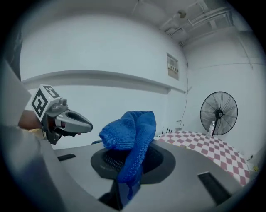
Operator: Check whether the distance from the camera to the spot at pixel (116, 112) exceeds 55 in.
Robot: Nope
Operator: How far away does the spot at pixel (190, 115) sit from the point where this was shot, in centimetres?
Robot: Somewhere near 133.8 cm.
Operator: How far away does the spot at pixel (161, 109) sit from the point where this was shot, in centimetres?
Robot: Roughly 131.1 cm from the viewpoint.
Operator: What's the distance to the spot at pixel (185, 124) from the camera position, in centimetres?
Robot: It's 142.8 cm away.
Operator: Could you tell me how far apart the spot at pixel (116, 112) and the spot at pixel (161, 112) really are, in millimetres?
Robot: Approximately 980 mm.
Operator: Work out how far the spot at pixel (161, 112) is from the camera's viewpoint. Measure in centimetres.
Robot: About 132.7 cm from the camera.
